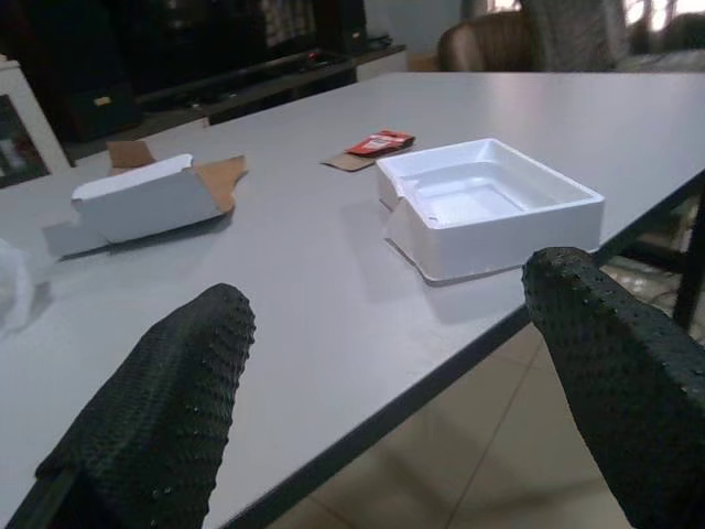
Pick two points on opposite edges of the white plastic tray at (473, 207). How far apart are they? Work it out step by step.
Actual size ≈ 13.5 cm
Edges: (388, 224), (585, 187)
Apparent size = √((585 - 388)² + (224 - 187)²) = 200 px
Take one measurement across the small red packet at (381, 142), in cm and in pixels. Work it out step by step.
Actual size ≈ 7.8 cm
Edges: (348, 153), (410, 134)
Apparent size = √((410 - 348)² + (153 - 134)²) = 65 px
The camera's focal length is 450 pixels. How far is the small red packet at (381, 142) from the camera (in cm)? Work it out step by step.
Depth = focal length · actual size / apparent size = 450 · 7.8 / 65 = 54.0 cm
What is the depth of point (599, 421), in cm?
7.4
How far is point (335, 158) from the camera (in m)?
0.532
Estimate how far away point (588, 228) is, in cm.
27.9
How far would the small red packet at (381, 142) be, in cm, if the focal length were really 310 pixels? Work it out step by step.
Depth = focal length · actual size / apparent size = 310 · 7.8 / 65 = 37.2 cm
